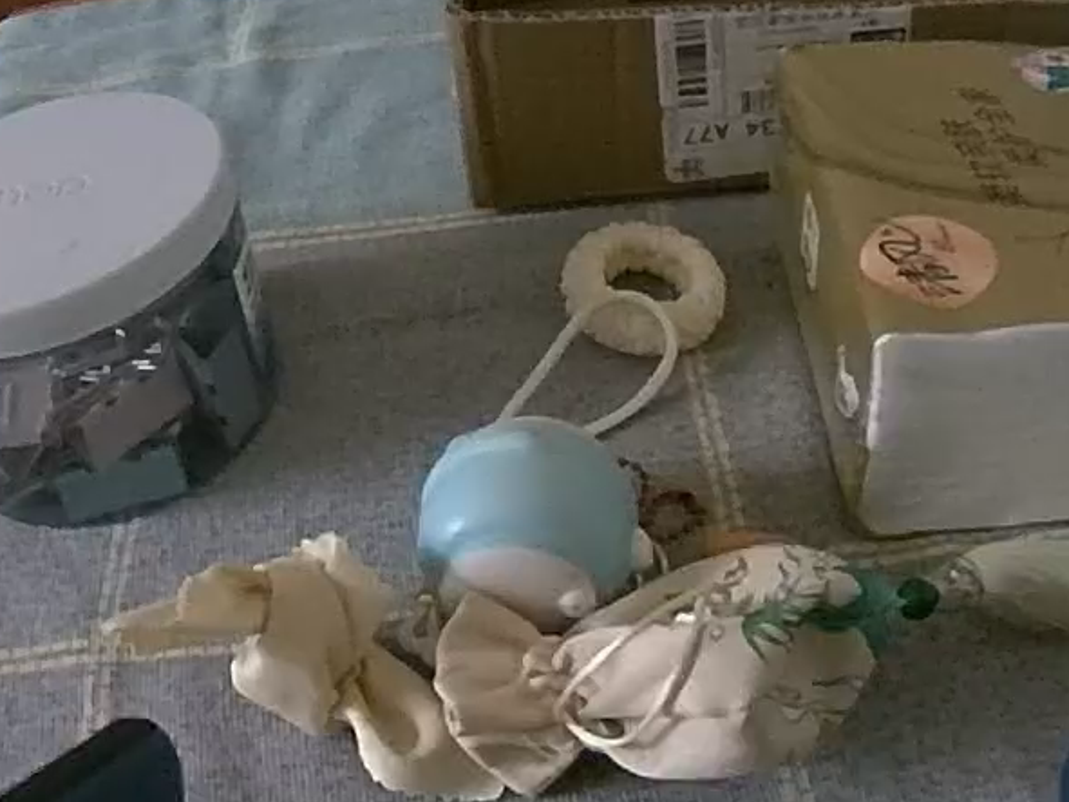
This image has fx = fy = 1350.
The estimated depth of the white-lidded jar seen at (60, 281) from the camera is 10.9in.
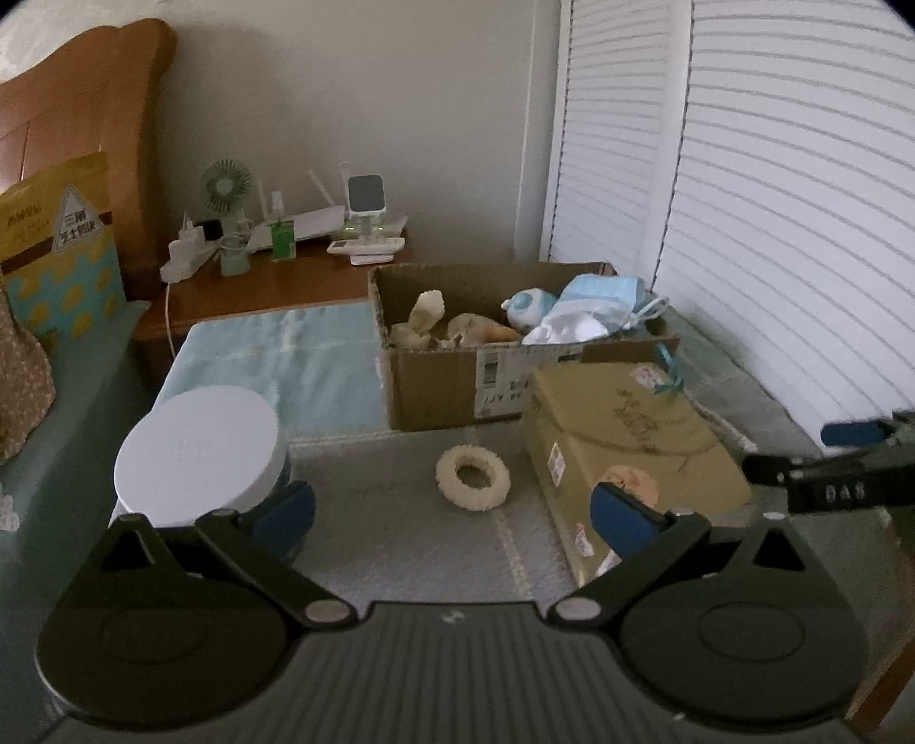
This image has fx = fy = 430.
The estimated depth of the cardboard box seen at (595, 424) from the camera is 8.4in.
